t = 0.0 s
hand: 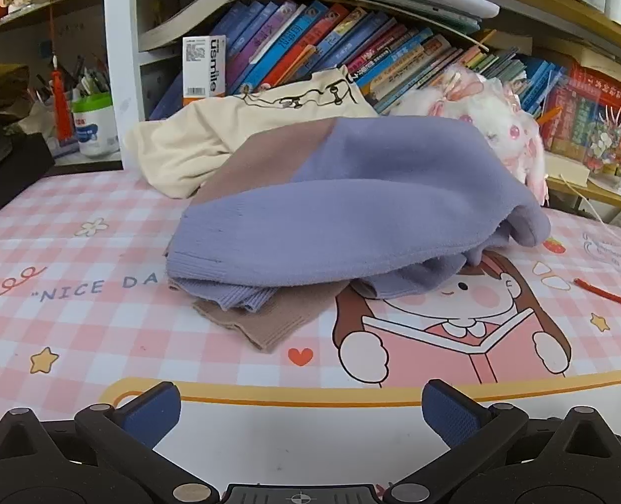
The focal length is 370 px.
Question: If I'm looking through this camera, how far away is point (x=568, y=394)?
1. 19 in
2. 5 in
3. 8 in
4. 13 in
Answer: 3

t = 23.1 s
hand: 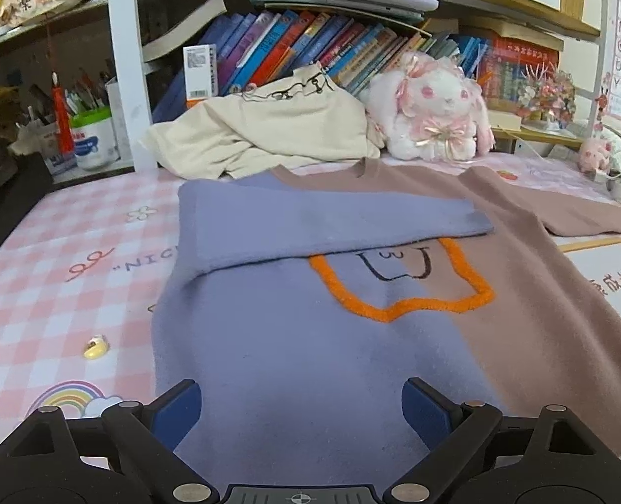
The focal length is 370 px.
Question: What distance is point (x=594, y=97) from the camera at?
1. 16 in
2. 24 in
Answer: 2

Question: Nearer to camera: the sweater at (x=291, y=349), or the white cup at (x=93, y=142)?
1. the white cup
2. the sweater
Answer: 2

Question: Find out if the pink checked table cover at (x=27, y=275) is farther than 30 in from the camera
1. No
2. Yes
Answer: 1

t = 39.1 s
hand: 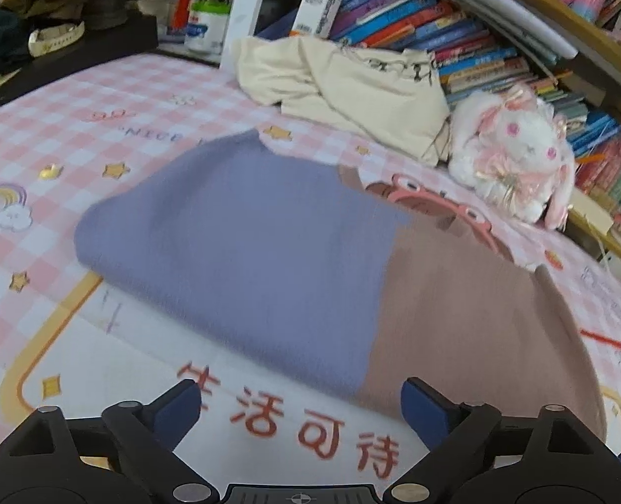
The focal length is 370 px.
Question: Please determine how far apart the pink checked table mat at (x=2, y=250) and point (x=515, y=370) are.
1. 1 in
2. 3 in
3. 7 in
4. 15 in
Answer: 4

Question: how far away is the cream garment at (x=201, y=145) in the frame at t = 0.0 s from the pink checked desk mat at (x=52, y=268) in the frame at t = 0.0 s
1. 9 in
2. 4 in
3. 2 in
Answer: 1

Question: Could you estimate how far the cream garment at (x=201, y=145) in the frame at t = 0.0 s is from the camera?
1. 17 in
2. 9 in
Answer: 1

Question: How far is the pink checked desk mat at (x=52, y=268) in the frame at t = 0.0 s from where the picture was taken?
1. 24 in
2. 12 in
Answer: 2

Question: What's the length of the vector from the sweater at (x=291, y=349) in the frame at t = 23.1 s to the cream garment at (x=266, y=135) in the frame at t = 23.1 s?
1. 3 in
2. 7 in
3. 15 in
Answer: 3

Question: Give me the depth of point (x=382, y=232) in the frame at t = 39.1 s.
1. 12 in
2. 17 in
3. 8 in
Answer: 1

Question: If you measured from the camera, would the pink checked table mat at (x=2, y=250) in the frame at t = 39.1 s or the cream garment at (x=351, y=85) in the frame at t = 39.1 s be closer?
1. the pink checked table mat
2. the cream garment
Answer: 1

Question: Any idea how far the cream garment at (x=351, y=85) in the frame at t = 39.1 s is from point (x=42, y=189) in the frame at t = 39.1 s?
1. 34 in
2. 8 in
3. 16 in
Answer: 3

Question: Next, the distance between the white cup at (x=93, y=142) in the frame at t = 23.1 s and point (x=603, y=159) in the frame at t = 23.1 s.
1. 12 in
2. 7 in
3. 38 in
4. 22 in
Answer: 3

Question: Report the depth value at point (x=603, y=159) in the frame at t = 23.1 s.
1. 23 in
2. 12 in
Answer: 1

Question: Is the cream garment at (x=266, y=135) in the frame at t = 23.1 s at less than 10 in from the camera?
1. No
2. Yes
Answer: 1

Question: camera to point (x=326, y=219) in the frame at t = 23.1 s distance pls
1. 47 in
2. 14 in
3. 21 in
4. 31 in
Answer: 2

